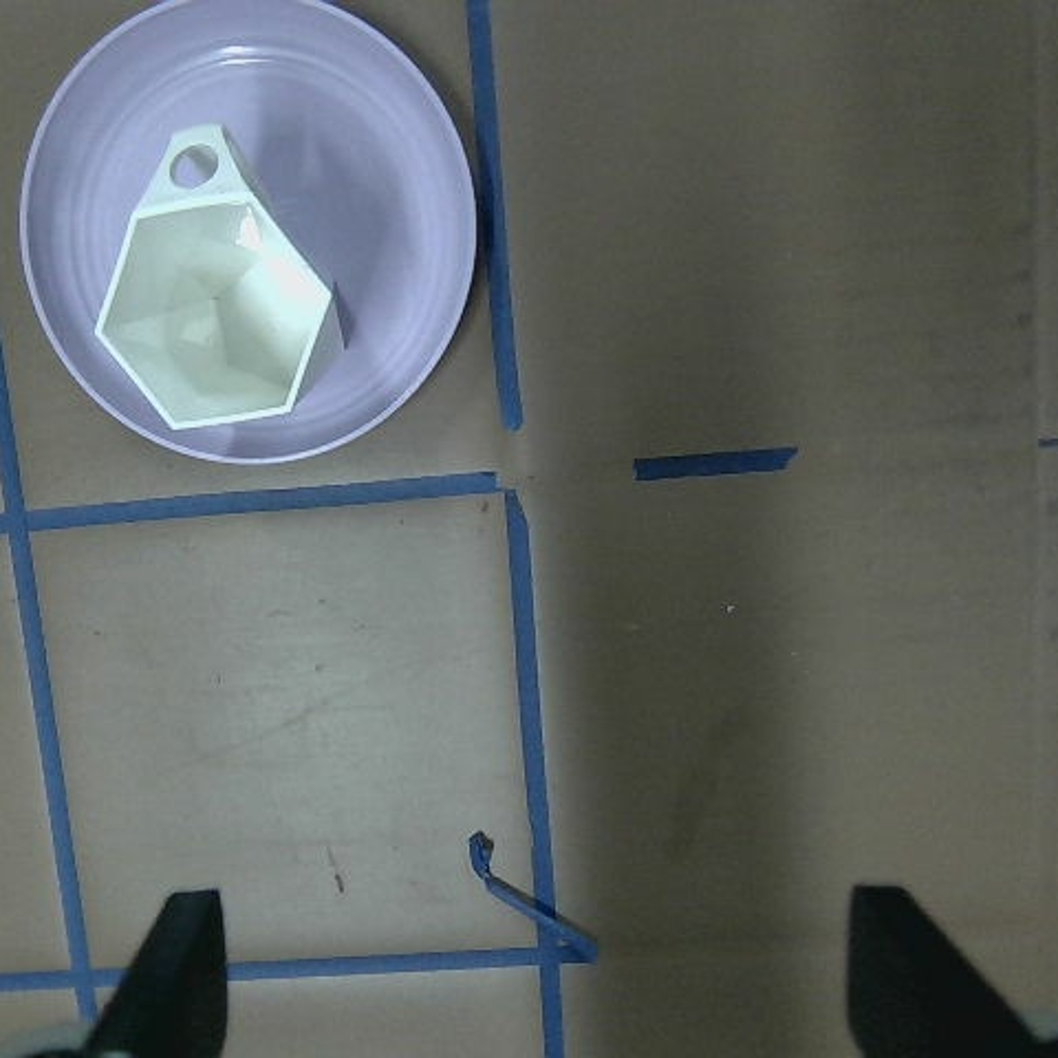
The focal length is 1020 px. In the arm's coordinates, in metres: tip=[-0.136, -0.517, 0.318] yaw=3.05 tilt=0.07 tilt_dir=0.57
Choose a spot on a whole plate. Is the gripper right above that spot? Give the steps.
Whole plate: at (415, 221)
Spot straight below the gripper: (528, 552)
Error right in the picture ≈ -0.050 m
Error up in the picture ≈ 0.151 m
Picture right, in the arm's axes = (cos(yaw), sin(yaw)) = (cos(3.05), sin(3.05)) = (-0.996, 0.091)
Picture up, in the arm's axes = (-sin(yaw), cos(yaw)) = (-0.091, -0.996)
Move = error right × picture right + error up × picture up = -0.050 × (-0.996, 0.091) + 0.151 × (-0.091, -0.996) = (0.036, -0.155) m
Target = tip + move = (-0.136, -0.517) + (0.036, -0.155) = (-0.100, -0.672) m
Distance to move = √(0.036² + (-0.155)²) = 0.159 m
Lined up (within 0.02 m)? 0.159 ≥ 0.02, so no
